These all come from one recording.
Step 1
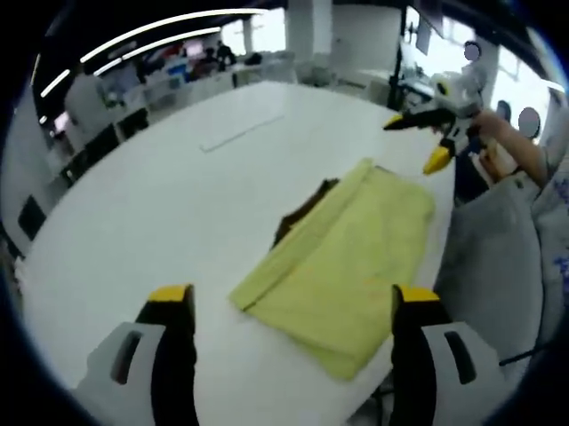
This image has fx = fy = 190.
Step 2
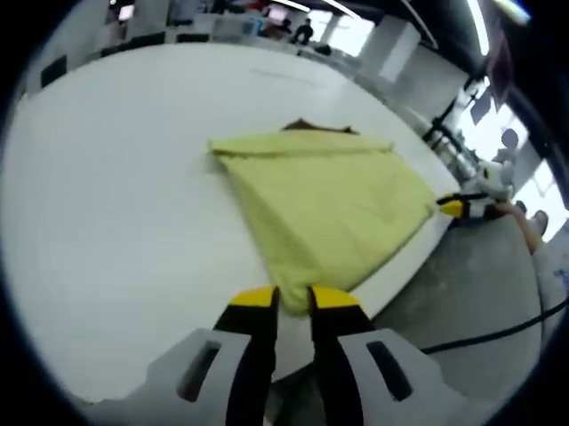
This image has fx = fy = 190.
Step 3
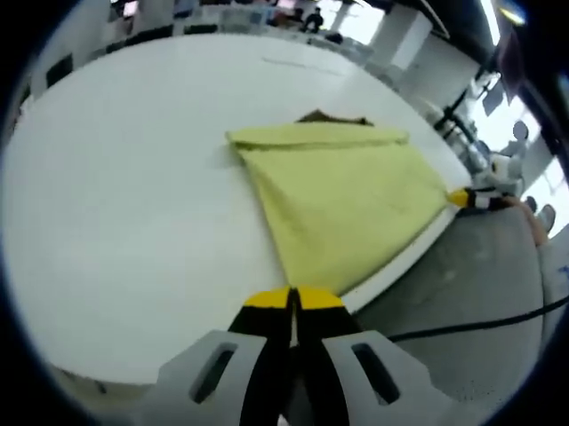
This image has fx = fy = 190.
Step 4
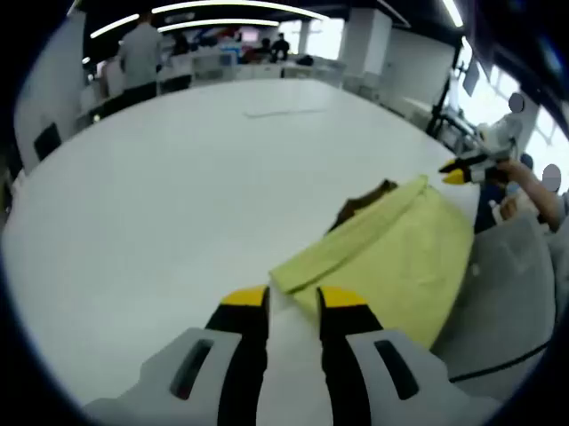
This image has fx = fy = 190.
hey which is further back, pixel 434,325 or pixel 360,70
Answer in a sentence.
The farther one is pixel 360,70.
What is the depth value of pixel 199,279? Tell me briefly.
Estimated at 6.5 inches.
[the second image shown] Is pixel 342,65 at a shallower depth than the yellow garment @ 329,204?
no
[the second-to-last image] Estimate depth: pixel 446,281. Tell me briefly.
Estimated at 7.3 inches.
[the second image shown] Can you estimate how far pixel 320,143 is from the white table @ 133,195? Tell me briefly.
Looks like 8.9 inches.
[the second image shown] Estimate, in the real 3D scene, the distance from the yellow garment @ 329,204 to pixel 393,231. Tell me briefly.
Roughly 3.5 inches.
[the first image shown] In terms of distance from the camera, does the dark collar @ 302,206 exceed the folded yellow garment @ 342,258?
yes
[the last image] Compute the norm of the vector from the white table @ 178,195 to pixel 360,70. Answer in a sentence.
They're about 179.8 inches apart.
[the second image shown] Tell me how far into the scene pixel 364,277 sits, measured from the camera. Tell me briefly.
About 6.0 inches from the camera.
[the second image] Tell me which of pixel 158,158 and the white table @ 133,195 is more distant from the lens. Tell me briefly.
pixel 158,158
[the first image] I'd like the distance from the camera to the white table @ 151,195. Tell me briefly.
Approximately 13.8 inches.
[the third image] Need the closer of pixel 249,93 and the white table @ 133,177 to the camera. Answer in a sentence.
It's the white table @ 133,177.
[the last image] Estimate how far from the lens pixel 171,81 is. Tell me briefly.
Roughly 56.2 inches from the viewpoint.
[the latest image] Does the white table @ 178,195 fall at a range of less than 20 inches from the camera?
yes
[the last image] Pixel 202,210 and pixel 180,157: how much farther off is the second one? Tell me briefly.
About 3.0 inches.
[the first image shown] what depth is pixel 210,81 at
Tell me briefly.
Maybe 69.8 inches.
